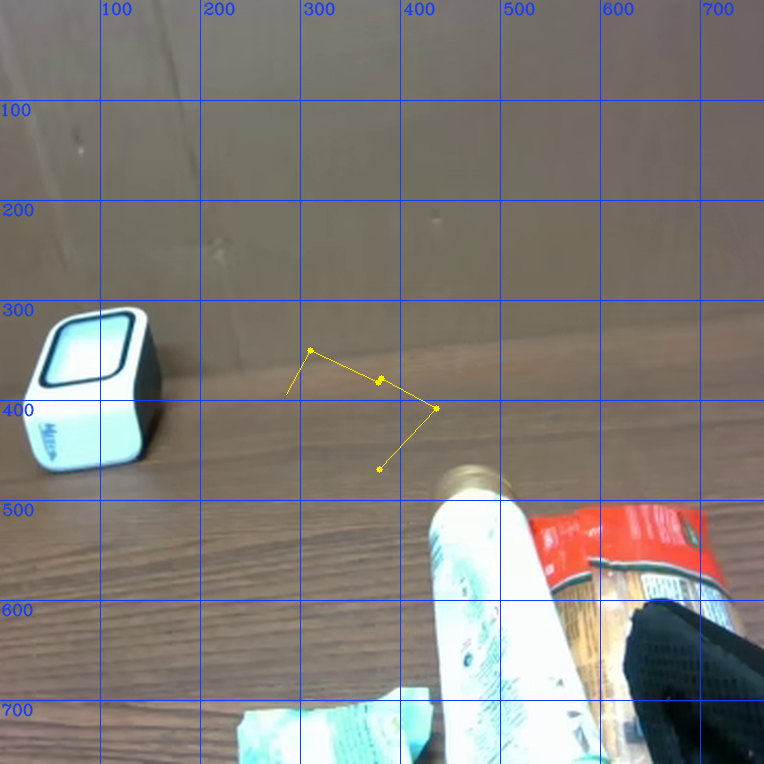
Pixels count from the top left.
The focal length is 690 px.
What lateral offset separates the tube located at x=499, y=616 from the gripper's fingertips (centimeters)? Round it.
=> right 8
